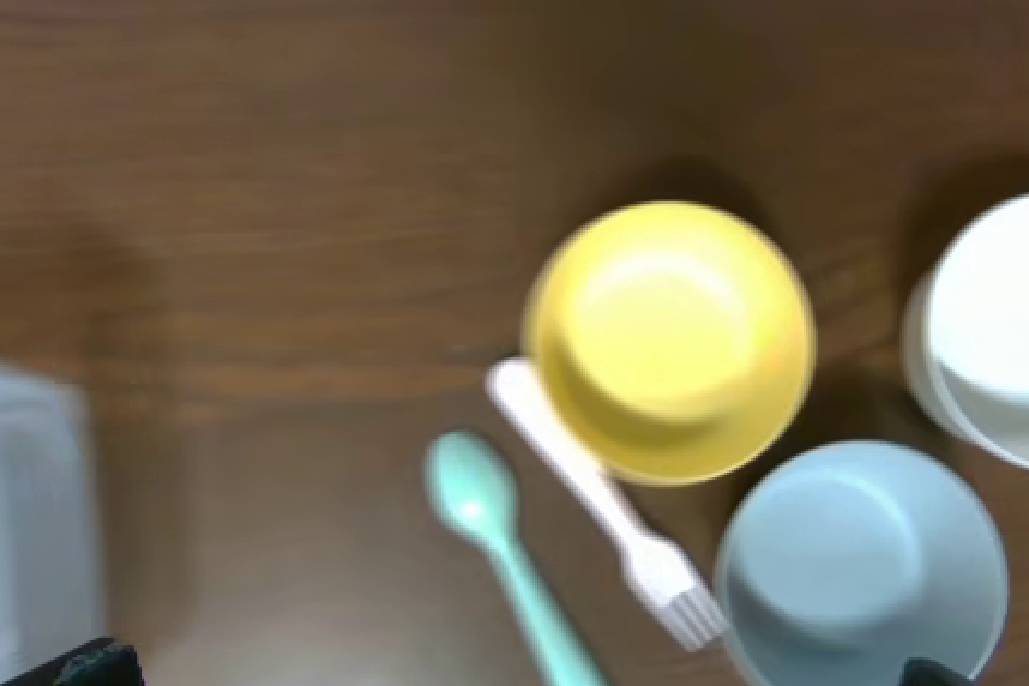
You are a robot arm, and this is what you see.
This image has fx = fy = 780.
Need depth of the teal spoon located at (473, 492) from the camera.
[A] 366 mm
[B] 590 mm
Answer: A
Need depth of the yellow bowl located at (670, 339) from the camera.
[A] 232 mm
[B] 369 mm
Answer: B
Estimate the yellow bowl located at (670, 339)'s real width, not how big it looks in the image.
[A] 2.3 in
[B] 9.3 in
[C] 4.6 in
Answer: C
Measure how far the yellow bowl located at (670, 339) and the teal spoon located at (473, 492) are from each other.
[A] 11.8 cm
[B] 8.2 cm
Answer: A
